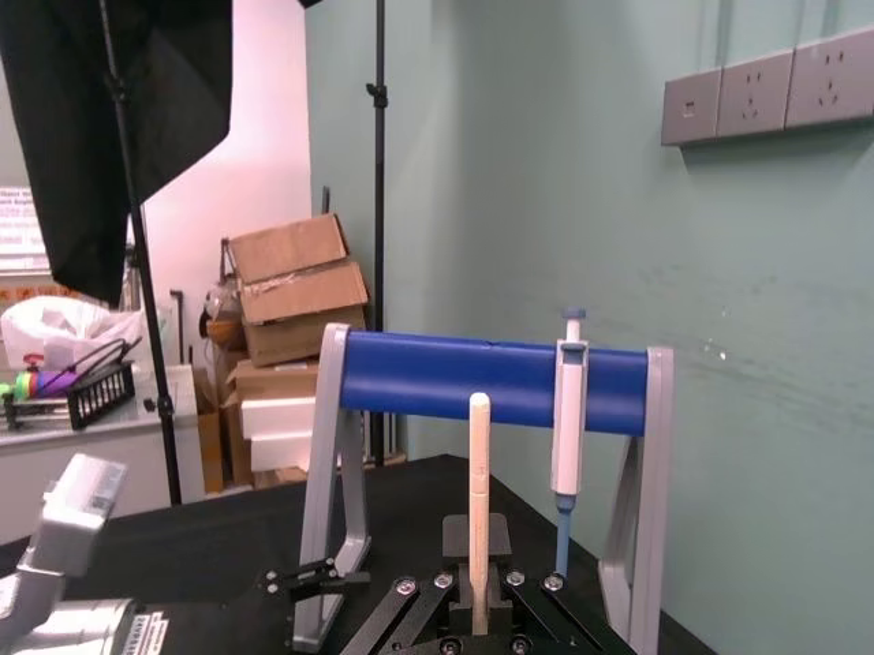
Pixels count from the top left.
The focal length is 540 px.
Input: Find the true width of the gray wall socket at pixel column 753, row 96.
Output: ~7.9cm
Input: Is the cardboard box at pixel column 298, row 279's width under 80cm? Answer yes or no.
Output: yes
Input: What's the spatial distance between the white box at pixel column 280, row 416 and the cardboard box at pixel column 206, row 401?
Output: ~76.2cm
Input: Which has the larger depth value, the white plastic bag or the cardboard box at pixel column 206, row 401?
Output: the cardboard box
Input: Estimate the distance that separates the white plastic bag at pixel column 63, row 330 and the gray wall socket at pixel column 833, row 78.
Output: ~146.1cm
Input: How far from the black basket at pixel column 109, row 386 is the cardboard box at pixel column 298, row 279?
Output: ~68.6cm
